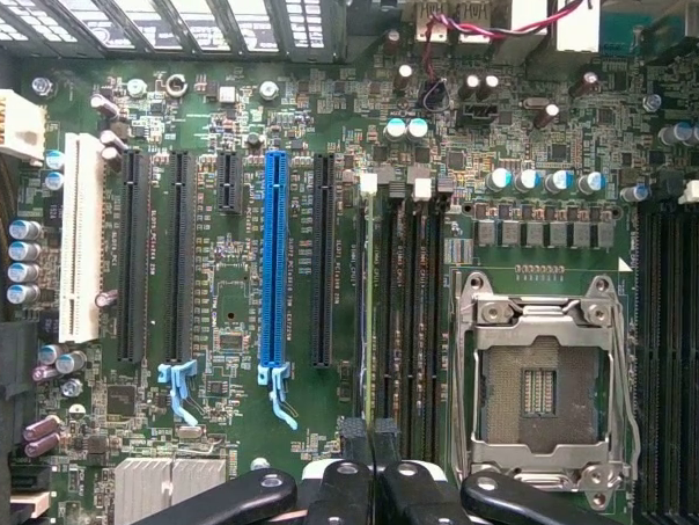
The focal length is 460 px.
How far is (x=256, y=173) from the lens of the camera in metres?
0.201

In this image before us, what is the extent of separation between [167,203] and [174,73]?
0.058m

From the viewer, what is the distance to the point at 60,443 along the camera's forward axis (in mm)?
196

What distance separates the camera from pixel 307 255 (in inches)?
7.90

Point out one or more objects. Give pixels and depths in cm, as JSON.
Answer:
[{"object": "socket", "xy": [544, 384], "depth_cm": 19.9}]

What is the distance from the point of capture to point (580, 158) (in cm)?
20.4

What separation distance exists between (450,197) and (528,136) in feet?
0.169

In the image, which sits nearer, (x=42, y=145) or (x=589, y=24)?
(x=589, y=24)

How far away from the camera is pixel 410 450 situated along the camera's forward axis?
0.646 feet

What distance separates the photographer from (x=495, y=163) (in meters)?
0.203

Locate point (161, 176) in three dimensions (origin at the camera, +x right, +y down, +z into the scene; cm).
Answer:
(-8.3, -3.8, 20.0)

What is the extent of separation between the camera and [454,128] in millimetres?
203

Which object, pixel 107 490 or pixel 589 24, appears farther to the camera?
pixel 107 490

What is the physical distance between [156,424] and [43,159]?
0.416ft

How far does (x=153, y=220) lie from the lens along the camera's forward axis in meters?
0.199

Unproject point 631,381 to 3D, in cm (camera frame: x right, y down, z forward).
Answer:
(12.5, 5.3, 20.1)

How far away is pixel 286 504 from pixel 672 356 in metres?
0.193

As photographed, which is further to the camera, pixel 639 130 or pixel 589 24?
pixel 639 130
